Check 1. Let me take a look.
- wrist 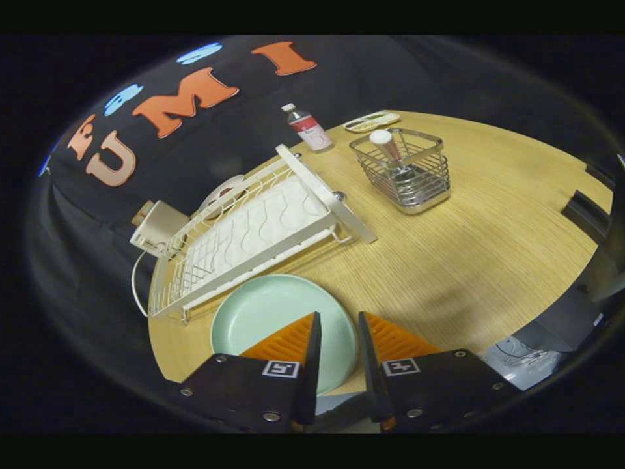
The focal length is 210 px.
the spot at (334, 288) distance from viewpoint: 22.8cm
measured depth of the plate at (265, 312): 24.3cm
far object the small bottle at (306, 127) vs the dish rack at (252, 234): the small bottle
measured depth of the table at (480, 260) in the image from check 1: 15.9cm
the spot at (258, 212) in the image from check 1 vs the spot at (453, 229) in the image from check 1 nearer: the spot at (453, 229) in the image from check 1
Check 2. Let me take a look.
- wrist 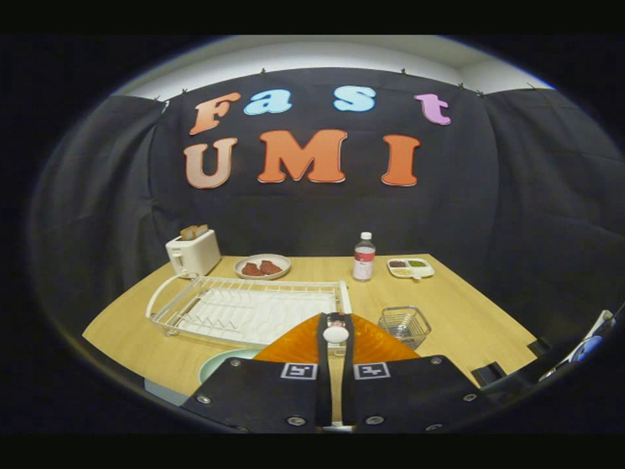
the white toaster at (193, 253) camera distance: 61.5cm
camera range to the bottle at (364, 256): 60.4cm
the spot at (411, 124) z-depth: 68.9cm
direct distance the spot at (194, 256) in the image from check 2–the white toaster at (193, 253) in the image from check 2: 1.6cm
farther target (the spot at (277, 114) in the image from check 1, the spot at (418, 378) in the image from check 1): the spot at (277, 114) in the image from check 1
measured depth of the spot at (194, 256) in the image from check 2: 62.1cm
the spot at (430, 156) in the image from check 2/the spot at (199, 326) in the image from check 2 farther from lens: the spot at (430, 156) in the image from check 2
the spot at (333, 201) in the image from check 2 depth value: 82.9cm
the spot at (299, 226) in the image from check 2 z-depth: 87.3cm
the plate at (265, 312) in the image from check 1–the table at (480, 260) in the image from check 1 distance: 25.1cm
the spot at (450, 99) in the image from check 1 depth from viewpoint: 64.0cm
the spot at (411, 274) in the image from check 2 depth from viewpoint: 63.9cm
